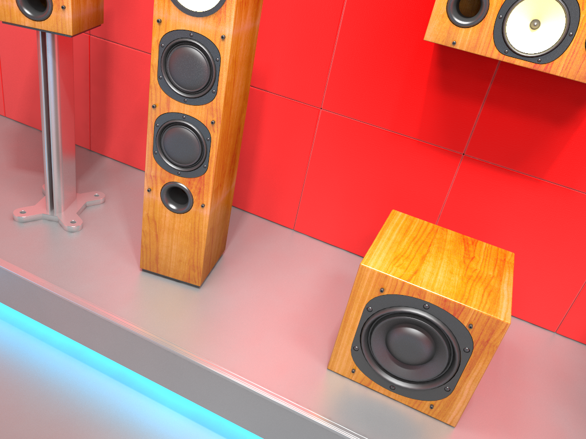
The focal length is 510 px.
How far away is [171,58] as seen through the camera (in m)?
1.26

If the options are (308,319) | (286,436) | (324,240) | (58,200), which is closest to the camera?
(286,436)

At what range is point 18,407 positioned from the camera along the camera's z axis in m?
1.40

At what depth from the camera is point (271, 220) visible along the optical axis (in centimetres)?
202

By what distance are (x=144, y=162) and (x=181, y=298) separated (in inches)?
33.3

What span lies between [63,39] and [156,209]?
0.58 meters

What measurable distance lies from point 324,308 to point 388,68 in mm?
792

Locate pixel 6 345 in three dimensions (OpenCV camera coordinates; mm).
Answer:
(-884, 389, 1566)

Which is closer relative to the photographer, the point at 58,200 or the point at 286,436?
the point at 286,436

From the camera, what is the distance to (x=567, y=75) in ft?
4.03

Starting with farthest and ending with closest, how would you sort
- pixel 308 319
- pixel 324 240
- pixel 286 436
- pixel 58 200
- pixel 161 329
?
pixel 324 240 → pixel 58 200 → pixel 308 319 → pixel 161 329 → pixel 286 436

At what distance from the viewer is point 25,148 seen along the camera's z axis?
2154 mm

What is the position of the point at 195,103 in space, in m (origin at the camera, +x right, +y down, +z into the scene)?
(-0.25, -0.30, 1.30)

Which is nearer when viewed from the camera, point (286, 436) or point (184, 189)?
point (286, 436)

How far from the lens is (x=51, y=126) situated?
5.21 ft

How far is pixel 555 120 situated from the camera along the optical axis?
149cm

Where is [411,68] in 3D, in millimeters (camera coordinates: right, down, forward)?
(371, -471, 1584)

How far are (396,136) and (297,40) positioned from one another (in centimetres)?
46

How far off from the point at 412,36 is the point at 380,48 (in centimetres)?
11

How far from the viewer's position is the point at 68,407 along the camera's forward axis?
56.1 inches

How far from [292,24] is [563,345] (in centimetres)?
140

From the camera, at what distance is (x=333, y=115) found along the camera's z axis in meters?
1.75
